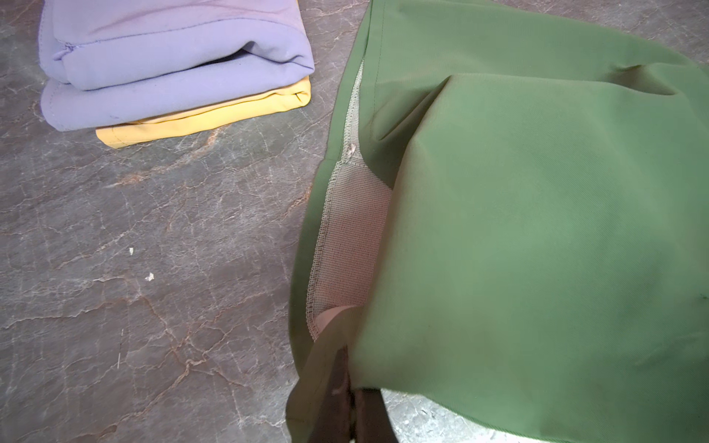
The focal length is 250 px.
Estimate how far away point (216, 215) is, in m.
0.217
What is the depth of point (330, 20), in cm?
29.1
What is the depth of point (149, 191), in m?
0.225
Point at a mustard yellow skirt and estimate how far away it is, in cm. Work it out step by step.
Location: (215, 114)
Opposite edges: (103, 142), (310, 90)
Apparent size = sqrt((310 - 103)^2 + (142 - 90)^2) = 213 px
True size: about 18.8 cm
Distance from the camera = focal length * true size / apparent size = 250 * 18.8 / 213 = 22.1 cm
